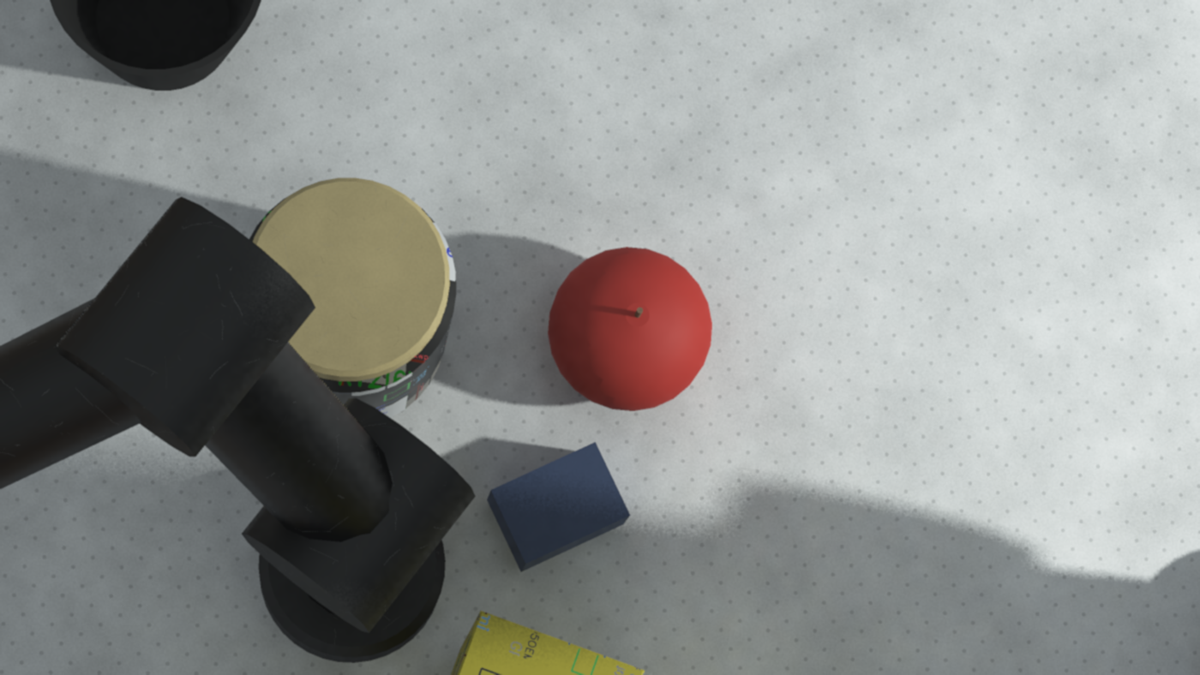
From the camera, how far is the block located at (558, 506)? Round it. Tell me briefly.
1.4 meters.
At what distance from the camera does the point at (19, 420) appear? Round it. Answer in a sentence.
Its depth is about 1.1 meters.
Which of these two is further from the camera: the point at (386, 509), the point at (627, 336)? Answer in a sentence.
I'd go with the point at (627, 336).
